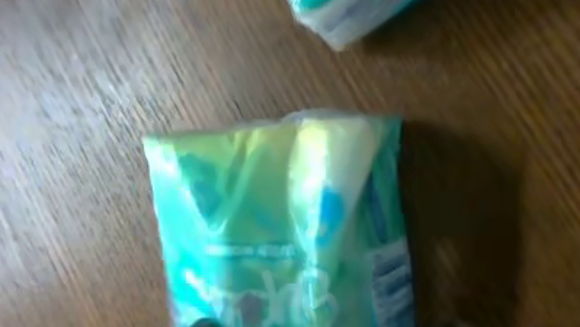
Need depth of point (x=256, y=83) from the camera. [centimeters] 12.7 centimeters
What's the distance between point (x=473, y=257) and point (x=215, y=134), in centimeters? 6.2 centimeters
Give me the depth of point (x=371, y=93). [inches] 4.4 inches
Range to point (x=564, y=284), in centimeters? 9.4 centimeters
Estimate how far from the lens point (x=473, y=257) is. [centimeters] 10.2 centimeters
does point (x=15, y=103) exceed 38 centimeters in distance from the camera nope
